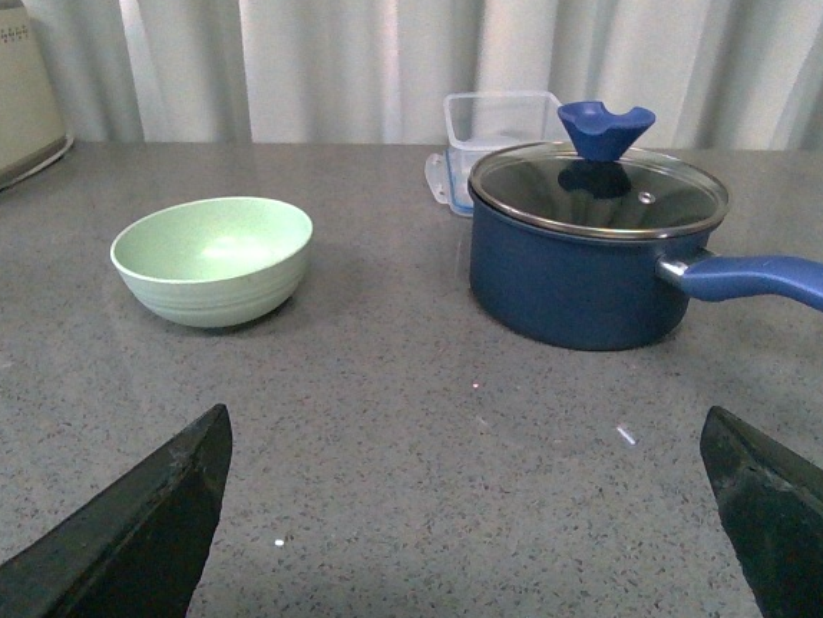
Which side edge of the frame is the long blue handle closest to: left or right? Answer: right
Is nudging the long blue handle to the left in the camera frame the way to close the gap between it and the gripper? Answer: yes
